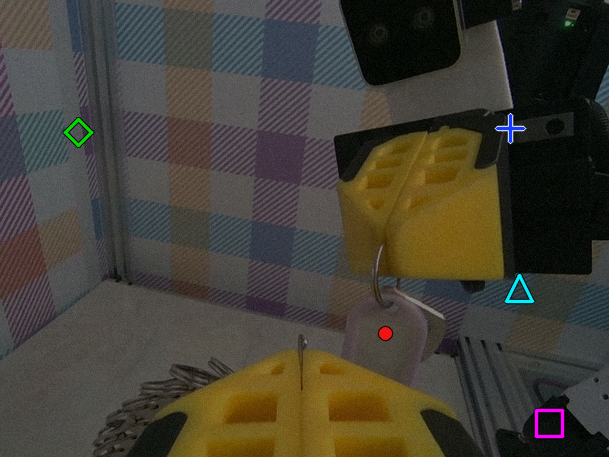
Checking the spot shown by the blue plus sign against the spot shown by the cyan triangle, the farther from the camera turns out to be the spot shown by the cyan triangle.
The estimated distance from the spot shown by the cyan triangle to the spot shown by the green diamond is 85 centimetres.
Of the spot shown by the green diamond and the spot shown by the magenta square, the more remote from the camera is the spot shown by the green diamond.
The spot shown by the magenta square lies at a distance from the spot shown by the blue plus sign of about 40 centimetres.
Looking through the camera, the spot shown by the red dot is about 10 centimetres away.
